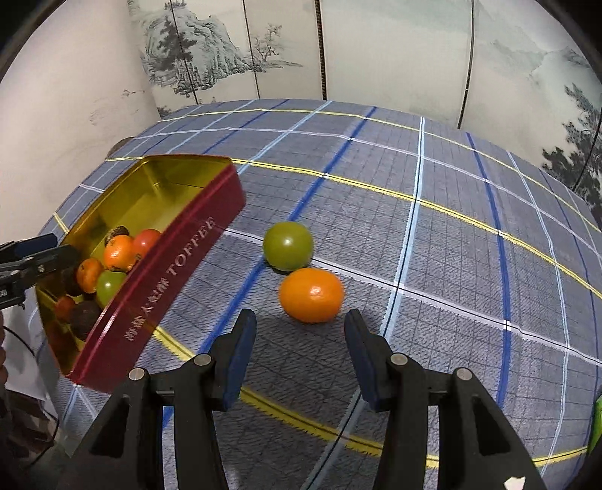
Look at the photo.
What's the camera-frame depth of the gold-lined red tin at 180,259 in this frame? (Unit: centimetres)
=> approx. 16.4 centimeters
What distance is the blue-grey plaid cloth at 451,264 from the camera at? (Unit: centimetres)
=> approx. 16.4 centimeters
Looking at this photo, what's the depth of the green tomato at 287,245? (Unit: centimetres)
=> approx. 15.2 centimeters
